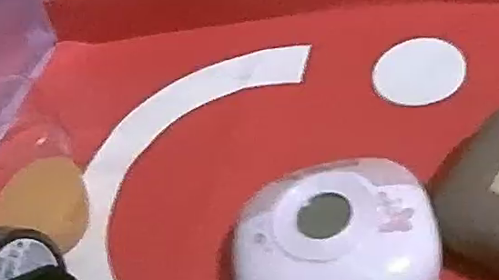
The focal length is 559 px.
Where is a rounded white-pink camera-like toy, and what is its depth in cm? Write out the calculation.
Pixel: (338, 251)
Edges: (230, 250), (438, 235)
Apparent span = √((438 - 230)² + (250 - 235)²) = 209 px
True span ≈ 5.0 cm
Depth = focal length × true span / apparent span = 559 × 5.0 / 209 = 13.4 cm
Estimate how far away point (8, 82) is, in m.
0.243
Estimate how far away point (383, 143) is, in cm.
17.3
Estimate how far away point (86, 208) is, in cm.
17.7
